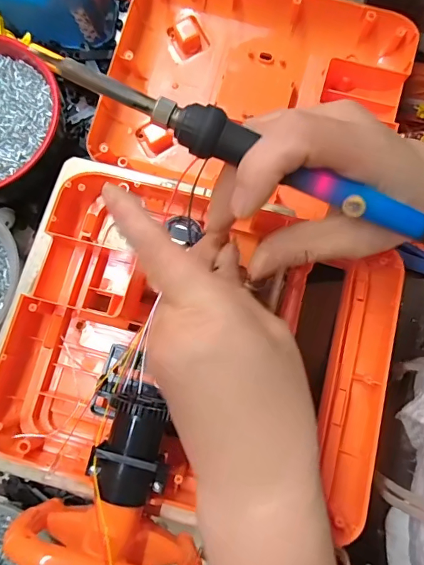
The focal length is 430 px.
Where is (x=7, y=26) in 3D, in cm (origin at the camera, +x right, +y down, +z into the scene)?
(-17.1, -21.8, 34.5)

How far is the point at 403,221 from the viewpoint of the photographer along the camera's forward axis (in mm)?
187

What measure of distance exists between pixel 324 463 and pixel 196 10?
35.8 cm

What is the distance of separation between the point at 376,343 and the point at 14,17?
0.38m

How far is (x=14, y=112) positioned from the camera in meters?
0.32

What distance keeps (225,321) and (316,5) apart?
29.0 cm

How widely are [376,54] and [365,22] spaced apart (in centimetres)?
2.9

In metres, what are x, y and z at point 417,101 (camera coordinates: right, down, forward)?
(0.501, -0.450, 0.994)

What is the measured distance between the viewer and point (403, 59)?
1.101ft

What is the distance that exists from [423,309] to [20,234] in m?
0.40

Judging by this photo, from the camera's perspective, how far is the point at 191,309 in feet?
0.57

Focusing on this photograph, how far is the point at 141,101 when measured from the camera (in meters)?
0.18

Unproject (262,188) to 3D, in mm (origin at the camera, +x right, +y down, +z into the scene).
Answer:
(20, -39, 166)

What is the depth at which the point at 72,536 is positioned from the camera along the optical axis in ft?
0.79

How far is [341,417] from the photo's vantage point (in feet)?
0.89

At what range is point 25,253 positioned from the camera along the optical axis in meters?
0.35

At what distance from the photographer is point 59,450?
27.3cm
